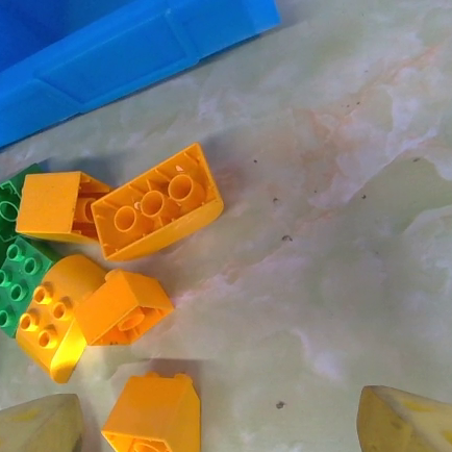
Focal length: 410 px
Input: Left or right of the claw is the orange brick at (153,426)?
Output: It's left for the orange brick at (153,426).
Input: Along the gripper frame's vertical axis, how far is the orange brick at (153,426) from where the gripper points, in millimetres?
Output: Go 60 millimetres down.
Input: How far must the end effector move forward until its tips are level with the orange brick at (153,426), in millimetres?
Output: Estimated 49 millimetres.
